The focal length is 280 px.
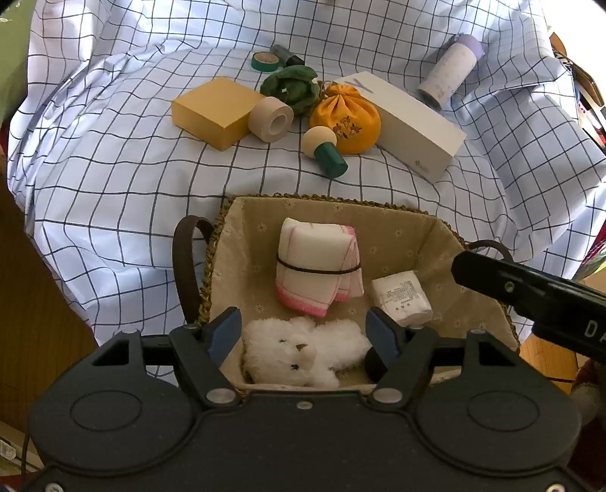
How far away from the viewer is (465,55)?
377 millimetres

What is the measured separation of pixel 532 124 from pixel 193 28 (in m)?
0.598

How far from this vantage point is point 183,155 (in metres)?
0.257

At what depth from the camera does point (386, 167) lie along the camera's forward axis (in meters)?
0.305

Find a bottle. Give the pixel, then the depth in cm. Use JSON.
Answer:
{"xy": [451, 70], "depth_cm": 39.5}

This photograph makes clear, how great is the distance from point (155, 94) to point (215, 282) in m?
0.307

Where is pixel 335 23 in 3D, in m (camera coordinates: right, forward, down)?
(0.055, 0.402, -0.415)

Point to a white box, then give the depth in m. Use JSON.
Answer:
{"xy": [409, 121], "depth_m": 0.296}

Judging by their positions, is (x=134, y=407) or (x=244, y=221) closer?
(x=134, y=407)

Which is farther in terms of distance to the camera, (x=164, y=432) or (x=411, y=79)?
(x=411, y=79)

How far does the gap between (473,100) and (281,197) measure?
0.438 metres

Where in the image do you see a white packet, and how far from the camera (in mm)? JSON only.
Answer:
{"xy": [402, 299], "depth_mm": 258}

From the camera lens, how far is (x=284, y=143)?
30.3cm

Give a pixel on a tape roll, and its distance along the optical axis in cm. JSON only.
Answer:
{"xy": [271, 119], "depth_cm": 26.9}

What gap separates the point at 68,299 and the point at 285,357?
31.3 centimetres

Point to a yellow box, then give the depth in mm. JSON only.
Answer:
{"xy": [216, 112], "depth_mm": 260}

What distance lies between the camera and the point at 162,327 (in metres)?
0.255

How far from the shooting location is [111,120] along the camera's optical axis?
260 mm

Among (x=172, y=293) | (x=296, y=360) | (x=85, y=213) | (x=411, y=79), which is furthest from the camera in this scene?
(x=411, y=79)

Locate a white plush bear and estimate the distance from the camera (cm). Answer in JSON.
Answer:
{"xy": [299, 352], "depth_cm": 18.9}

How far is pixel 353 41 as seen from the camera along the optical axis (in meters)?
0.436

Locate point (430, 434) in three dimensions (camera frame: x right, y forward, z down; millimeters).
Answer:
(25, 44, 38)

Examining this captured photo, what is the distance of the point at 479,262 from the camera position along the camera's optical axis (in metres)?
0.126
